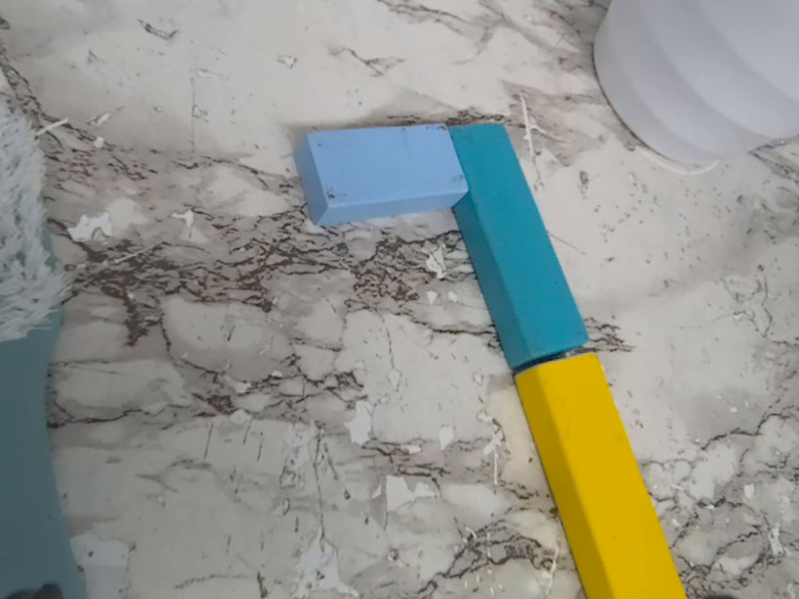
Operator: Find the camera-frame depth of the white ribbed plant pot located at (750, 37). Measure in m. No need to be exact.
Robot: 0.26 m.
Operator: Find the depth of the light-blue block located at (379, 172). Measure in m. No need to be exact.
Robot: 0.24 m.
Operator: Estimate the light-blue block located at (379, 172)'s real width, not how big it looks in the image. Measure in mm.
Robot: 31 mm.
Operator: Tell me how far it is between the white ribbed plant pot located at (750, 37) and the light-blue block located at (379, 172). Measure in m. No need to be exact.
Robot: 0.15 m.
